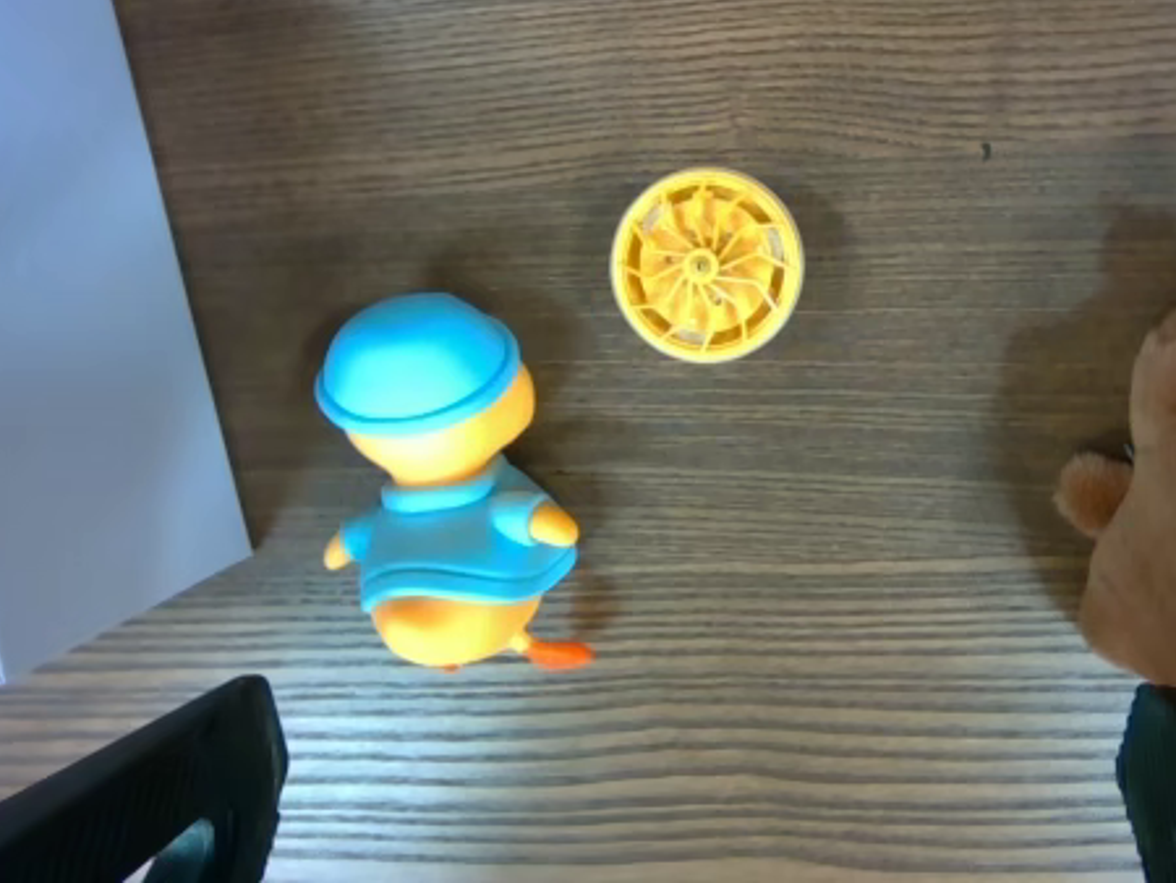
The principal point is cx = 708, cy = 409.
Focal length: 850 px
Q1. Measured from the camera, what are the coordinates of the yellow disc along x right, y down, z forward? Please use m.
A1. (0.000, -0.043, 0.225)

